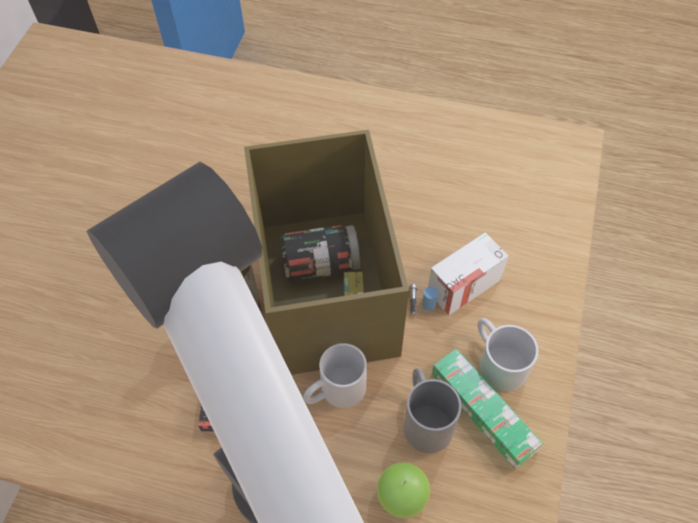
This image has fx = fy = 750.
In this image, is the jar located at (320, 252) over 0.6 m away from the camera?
Yes.

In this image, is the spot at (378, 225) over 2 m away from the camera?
No.

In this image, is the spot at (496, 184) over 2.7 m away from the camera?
No.

